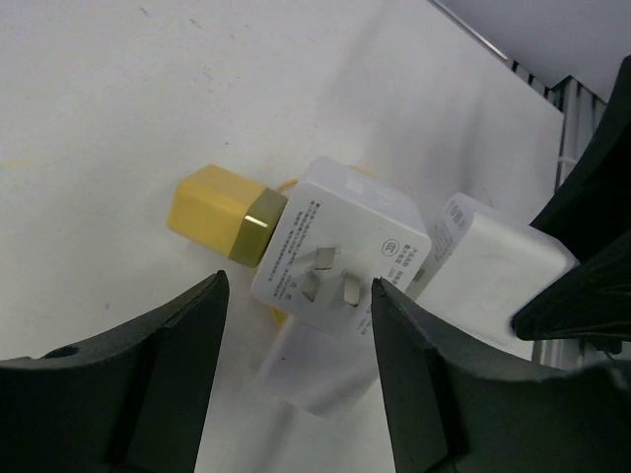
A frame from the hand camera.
**Question:** When the white adapter cube located at x=349, y=231 is pulled away from the yellow plug, which side of the white adapter cube located at x=349, y=231 goes last, left or right?
**Answer:** left

**Question:** If you packed items into a bag while scanning the picture left to right, would the white adapter cube located at x=349, y=231 go in after the yellow plug?
**Answer:** yes

